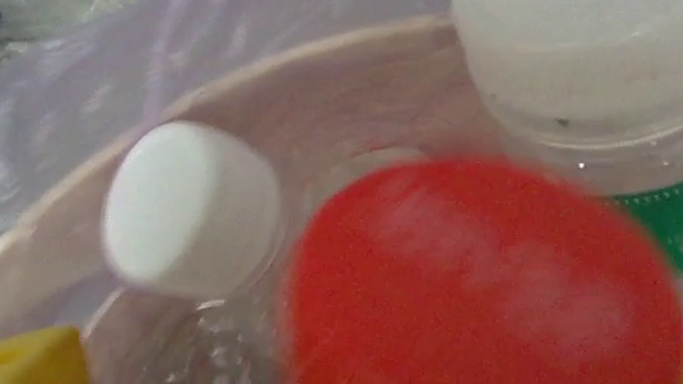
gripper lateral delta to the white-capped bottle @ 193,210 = left by 1.0 inches
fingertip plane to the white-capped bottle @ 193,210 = 0.8 inches
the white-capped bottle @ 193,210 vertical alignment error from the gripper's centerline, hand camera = up by 0.5 inches
